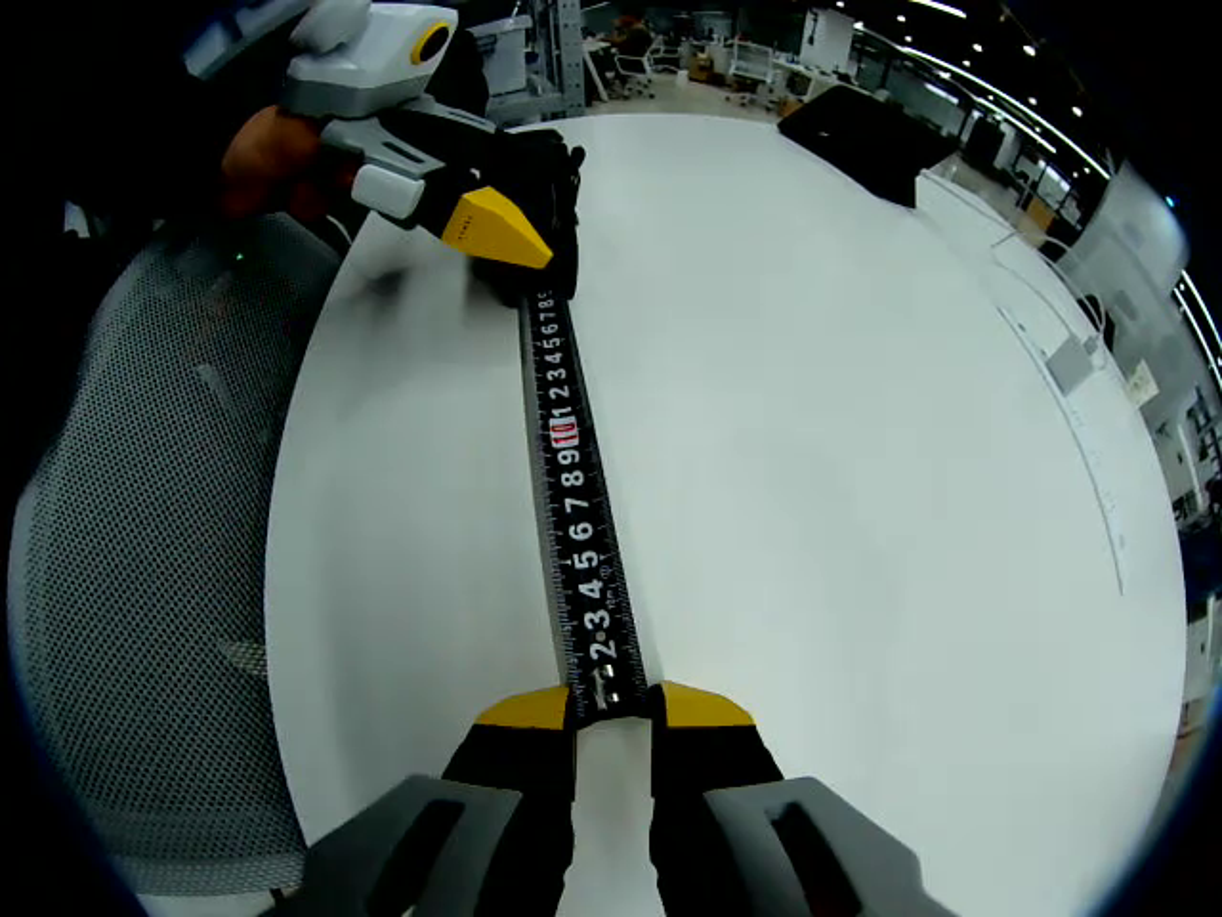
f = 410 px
Q: What width must the gripper clear to close on the tape measure in metres?
A: 0.023 m
Q: Find the distance between the tape measure and the camera. Answer in metres.
A: 0.117 m
